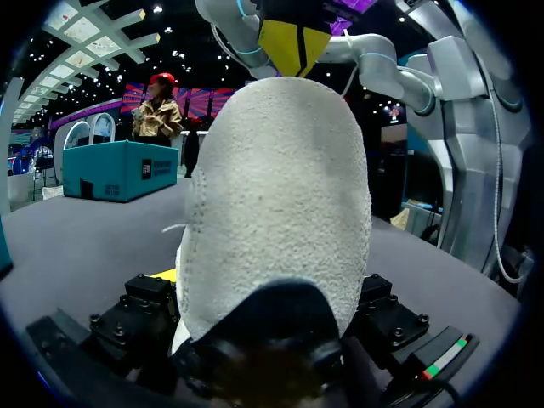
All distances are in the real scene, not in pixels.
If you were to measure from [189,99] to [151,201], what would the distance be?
5.570 meters

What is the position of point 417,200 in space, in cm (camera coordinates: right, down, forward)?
(111.6, -2.5, 97.4)

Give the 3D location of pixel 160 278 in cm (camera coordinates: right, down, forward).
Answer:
(-5.0, 3.6, 7.0)

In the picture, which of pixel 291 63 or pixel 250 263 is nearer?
pixel 250 263

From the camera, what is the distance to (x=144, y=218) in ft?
0.851

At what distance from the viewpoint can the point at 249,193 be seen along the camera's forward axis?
0.050 metres

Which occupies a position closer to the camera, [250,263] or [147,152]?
[250,263]

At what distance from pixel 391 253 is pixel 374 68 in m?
0.466

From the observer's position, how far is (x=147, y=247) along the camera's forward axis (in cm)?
17.1

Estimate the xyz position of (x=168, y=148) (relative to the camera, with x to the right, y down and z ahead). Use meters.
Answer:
(-0.336, -0.191, 0.539)

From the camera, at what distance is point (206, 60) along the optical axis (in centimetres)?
408.7

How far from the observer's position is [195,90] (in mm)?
4431

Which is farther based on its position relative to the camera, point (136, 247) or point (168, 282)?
point (136, 247)

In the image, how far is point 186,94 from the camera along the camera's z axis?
4.388m

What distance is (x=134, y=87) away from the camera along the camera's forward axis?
349.5 centimetres

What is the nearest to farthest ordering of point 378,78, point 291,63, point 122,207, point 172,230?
1. point 291,63
2. point 172,230
3. point 122,207
4. point 378,78

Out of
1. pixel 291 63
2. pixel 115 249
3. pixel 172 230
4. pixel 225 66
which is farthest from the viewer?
pixel 225 66

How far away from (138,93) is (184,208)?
19.512 ft

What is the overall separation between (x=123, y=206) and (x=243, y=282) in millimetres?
388

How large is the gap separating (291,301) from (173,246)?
0.183 metres

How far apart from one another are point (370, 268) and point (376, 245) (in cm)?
8.4

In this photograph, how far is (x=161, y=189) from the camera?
0.518 m

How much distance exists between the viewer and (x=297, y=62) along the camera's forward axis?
7.7cm
